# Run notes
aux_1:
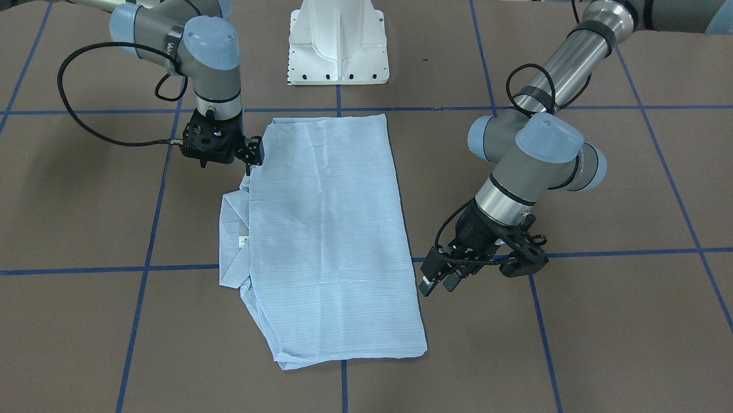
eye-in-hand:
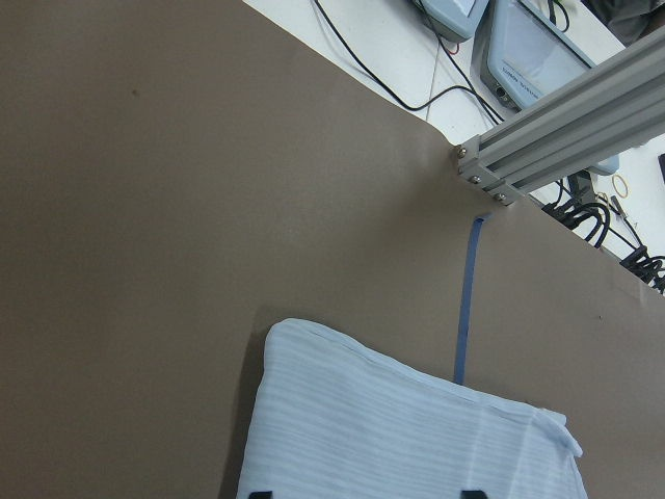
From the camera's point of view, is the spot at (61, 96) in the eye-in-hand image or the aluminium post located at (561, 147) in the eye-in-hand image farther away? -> The aluminium post located at (561, 147) in the eye-in-hand image.
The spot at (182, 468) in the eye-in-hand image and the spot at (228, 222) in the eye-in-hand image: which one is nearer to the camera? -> The spot at (182, 468) in the eye-in-hand image.
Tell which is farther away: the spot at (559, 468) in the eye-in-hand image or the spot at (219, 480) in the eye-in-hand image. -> The spot at (559, 468) in the eye-in-hand image.
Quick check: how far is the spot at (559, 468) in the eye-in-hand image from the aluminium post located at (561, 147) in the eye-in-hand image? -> 25.5 centimeters.
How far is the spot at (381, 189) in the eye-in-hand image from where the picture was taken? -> 36.9 centimeters.
